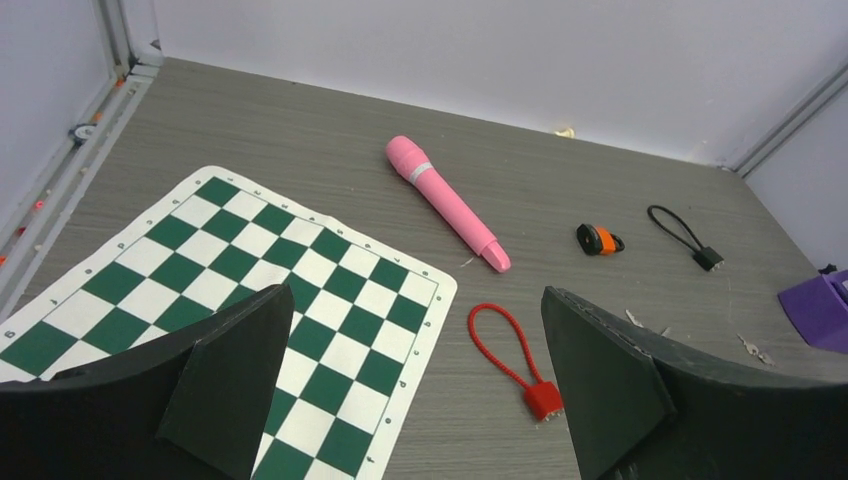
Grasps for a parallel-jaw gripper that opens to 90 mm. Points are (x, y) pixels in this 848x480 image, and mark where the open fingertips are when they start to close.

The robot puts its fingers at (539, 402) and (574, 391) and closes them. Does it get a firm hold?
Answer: No

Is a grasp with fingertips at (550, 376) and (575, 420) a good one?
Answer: No

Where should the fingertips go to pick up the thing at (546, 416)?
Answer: [[520, 411], [556, 398]]

